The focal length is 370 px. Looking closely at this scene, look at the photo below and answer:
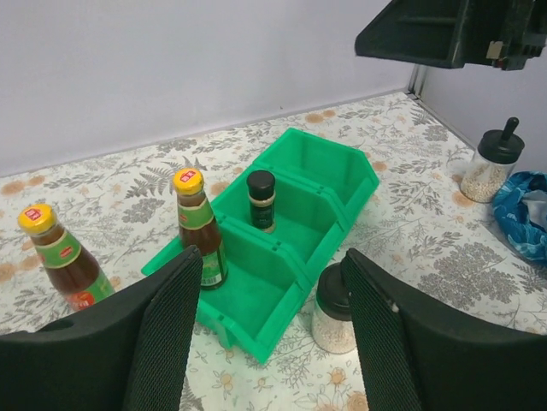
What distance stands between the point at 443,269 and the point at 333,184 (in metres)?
0.233

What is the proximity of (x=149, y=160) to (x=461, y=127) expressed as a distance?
0.692 meters

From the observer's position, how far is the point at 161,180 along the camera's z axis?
688 millimetres

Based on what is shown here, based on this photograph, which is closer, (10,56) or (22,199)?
(10,56)

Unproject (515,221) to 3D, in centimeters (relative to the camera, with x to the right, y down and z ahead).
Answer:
(36.8, 2.4, 54.7)

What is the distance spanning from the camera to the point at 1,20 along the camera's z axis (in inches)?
22.14

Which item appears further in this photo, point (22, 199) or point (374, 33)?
point (22, 199)

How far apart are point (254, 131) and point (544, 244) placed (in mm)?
555

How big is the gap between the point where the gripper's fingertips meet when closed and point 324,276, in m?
0.265

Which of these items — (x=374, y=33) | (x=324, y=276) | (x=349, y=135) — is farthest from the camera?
(x=349, y=135)

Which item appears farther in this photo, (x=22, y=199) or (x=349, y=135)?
(x=349, y=135)

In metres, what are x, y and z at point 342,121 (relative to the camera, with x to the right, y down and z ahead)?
(0.152, -0.186, 0.812)

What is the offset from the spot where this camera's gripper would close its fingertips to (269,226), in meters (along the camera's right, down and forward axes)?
(-0.006, 0.013, 0.429)

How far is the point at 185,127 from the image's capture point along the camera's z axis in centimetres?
79.2

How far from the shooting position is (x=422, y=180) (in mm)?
674

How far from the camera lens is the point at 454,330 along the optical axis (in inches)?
2.76

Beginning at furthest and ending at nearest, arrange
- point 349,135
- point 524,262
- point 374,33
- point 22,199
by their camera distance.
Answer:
point 349,135
point 22,199
point 524,262
point 374,33

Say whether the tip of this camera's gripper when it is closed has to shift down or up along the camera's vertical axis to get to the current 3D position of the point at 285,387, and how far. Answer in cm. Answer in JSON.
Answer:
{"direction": "down", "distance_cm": 19.2}

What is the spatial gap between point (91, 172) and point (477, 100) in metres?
0.808

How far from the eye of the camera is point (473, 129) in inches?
31.78

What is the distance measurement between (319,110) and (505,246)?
1.562 feet

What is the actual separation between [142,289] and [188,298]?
0.029 metres

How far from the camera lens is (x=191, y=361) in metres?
0.450

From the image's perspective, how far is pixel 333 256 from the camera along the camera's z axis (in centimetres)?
55.8

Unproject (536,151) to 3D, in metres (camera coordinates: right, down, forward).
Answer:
(0.499, -0.102, 0.684)

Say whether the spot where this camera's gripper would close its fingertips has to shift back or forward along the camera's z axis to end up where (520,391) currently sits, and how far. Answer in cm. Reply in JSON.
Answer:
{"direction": "back", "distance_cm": 10.1}

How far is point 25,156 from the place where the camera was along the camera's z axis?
2.333 ft
